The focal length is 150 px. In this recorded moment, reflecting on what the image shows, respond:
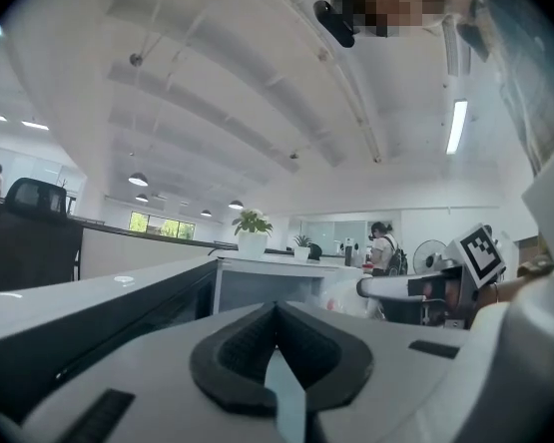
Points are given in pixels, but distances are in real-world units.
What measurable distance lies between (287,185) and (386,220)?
3.077m

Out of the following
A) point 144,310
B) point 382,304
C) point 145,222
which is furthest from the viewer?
point 145,222

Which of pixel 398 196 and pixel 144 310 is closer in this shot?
pixel 144 310

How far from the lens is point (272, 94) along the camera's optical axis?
7.304 ft

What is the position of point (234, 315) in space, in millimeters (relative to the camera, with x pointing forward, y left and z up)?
(81, 26, -58)

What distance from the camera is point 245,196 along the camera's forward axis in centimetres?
585.5

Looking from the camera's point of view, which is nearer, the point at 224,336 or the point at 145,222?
the point at 224,336

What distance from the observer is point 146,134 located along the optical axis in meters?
2.797

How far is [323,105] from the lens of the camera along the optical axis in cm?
230.2

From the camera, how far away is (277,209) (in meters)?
4.970

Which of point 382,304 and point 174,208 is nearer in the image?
point 382,304

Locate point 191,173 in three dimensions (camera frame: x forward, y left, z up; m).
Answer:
(4.487, 2.857, 1.633)

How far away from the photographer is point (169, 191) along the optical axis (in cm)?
491.0

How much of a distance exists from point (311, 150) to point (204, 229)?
4829 mm

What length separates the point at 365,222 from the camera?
3765 mm

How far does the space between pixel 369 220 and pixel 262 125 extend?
3556mm

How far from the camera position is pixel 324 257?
238.8 cm

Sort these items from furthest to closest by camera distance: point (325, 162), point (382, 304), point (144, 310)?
point (325, 162) > point (382, 304) > point (144, 310)

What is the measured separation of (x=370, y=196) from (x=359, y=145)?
4.127 feet

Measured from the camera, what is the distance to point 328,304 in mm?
206

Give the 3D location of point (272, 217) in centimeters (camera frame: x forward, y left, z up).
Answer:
(511.9, 16.9, 15.3)

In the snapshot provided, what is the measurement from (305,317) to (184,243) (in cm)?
103.0

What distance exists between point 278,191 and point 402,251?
160.42 inches
